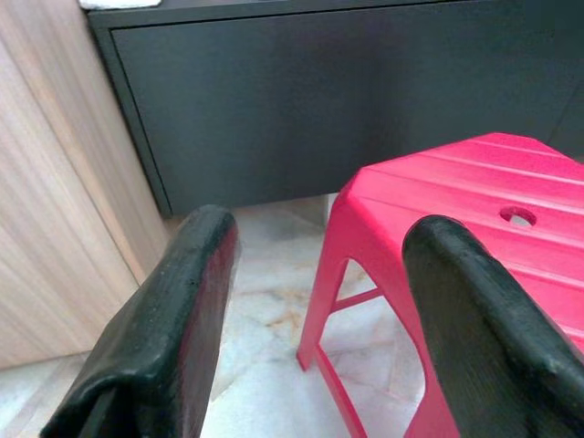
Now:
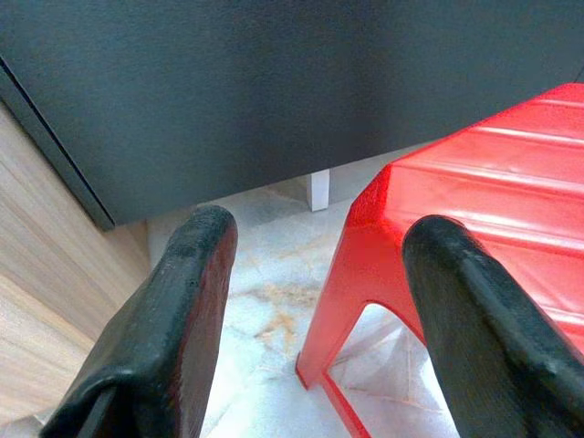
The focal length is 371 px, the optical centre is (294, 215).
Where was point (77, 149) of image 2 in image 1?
[160, 153]
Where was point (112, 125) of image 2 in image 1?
[186, 139]
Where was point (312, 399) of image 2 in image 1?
[307, 379]
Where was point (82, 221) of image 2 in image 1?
[152, 207]
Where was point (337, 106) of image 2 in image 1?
[346, 142]
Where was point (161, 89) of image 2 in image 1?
[223, 118]
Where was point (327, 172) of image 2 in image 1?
hidden
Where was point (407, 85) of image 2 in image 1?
[401, 132]
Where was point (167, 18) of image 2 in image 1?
[234, 73]
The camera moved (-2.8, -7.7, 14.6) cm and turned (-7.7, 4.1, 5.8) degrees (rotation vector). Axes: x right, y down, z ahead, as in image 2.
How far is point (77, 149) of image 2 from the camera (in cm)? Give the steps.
Match in image 1: (160, 153)
Lens distortion: small
Without the rotation = (160, 153) rotated by (7.7, -4.1, -5.8) degrees = (116, 114)
Disparity in x = 116 - 77 = 39 px
Pixels from centre = 116 - 294 = -178 px
Depth = (focal length × move right - pixels from centre × move ahead) / disparity = (371 × (-2.8) - (-178) × 14.6) / 39 = (-1038.8 - (-2598.8)) / 39 = 1560 / 39 = 40.0 cm
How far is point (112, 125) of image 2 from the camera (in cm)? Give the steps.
Match in image 1: (186, 139)
Lens distortion: small
Without the rotation = (186, 139) rotated by (7.7, -4.1, -5.8) degrees = (142, 96)
Disparity in x = 142 - 112 = 30 px
Pixels from centre = 142 - 294 = -152 px
Depth = (focal length × move right - pixels from centre × move ahead) / disparity = (371 × (-2.8) - (-152) × 14.6) / 30 = (-1038.8 - (-2219.2)) / 30 = 1180.4 / 30 = 39.3 cm
